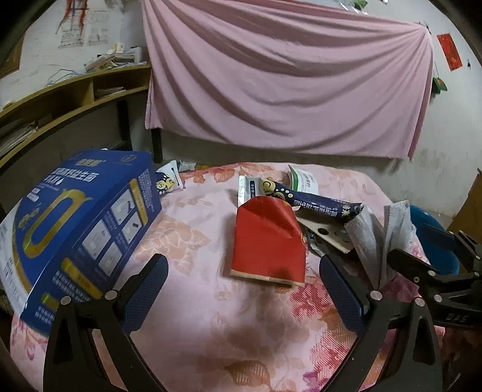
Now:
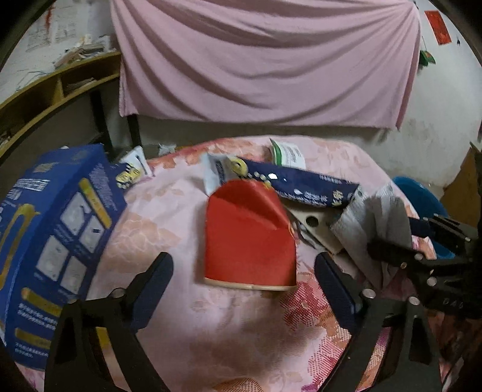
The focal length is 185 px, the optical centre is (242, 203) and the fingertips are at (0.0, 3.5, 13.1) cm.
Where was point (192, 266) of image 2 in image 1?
[219, 262]
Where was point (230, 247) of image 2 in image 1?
[254, 247]
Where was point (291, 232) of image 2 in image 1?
[302, 241]
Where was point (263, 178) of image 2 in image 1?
[282, 197]
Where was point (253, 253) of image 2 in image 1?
[271, 254]
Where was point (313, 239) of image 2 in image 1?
[320, 250]
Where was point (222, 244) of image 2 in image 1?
[247, 246]
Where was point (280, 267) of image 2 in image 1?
[292, 268]
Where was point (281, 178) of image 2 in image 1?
[298, 197]
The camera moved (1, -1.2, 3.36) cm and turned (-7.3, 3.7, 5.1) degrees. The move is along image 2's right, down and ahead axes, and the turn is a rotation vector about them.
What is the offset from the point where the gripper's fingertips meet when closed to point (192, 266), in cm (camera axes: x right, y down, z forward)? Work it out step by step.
Same point in image 1: (219, 262)
Lens distortion: small
With the camera's turn undone = (219, 262) rotated by (7.3, -3.7, -5.1) degrees = (212, 240)
Parallax in y = 240 − 266 = -26 px
Pixels from centre = 240 − 203 = 37 px
Depth = (focal length × move down − pixels from centre × move ahead) / parallax = (185 × (-1.2) − 37 × 3.36) / (-26) = (-222 − 124.32) / (-26) = -346.32 / (-26) = 13.3 cm
Right of the camera ≈ -3.8 cm
Down from the camera ≈ 4.9 cm
From the fingertips = (right, down, depth) − fingertips = (-3.8, 4.9, 13.3) − (0.0, 3.5, 13.1) = (-3.8, 1.4, 0.2) cm
Between the fingers? maybe
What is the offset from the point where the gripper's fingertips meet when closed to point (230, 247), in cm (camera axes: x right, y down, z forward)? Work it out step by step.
Same point in image 1: (254, 247)
Lens distortion: small
With the camera's turn undone = (254, 247) rotated by (7.3, -3.7, -5.1) degrees = (245, 222)
Parallax in y = 222 − 247 = -25 px
Pixels from centre = 222 − 203 = 19 px
Depth = (focal length × move down − pixels from centre × move ahead) / parallax = (185 × (-1.2) − 19 × 3.36) / (-25) = (-222 − 63.84) / (-25) = -285.84 / (-25) = 11.4 cm
Right of the camera = (x − centre x) × depth / focal length = (230 − 242) × 11.4 / 185 = -0.7 cm
Down from the camera = (y − centre y) × depth / focal length = (247 − 203) × 11.4 / 185 = 2.7 cm
From the fingertips = (right, down, depth) − fingertips = (-0.7, 2.7, 11.4) − (0.0, 3.5, 13.1) = (-0.7, -0.8, -1.7) cm
Between the fingers? maybe
